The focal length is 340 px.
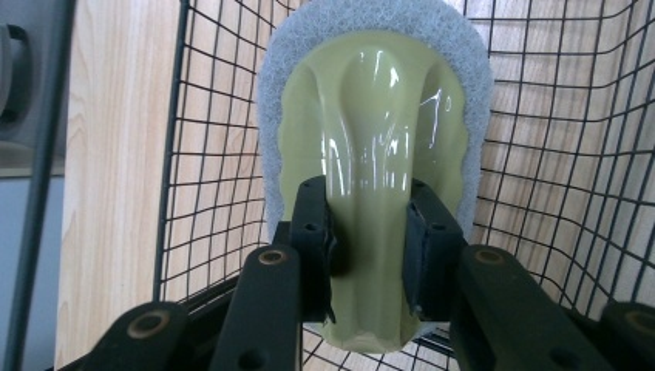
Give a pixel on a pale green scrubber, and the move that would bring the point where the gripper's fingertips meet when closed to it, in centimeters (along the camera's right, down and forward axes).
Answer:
[379, 146], offset (0.3, -1.7, -2.9)

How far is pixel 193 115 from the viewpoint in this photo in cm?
21.9

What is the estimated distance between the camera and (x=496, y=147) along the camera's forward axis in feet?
0.490

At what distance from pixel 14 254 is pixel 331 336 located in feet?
4.359

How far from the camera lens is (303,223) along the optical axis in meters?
0.078

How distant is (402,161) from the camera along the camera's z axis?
8.4cm

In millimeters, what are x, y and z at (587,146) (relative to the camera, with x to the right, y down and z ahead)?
(106, -16, 136)

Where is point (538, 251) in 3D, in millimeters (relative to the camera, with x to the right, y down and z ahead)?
(92, 29, 146)

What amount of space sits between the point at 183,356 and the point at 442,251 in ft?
0.183

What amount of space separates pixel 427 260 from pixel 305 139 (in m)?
0.049

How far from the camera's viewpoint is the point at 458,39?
94 millimetres

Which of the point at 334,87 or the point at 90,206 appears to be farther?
the point at 90,206

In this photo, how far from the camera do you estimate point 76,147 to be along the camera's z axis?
0.275 metres

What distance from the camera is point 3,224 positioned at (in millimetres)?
972

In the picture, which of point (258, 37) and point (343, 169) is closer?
point (343, 169)

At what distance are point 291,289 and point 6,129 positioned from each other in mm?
1889

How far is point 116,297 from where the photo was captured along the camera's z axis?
0.269 metres

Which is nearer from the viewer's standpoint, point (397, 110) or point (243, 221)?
point (397, 110)
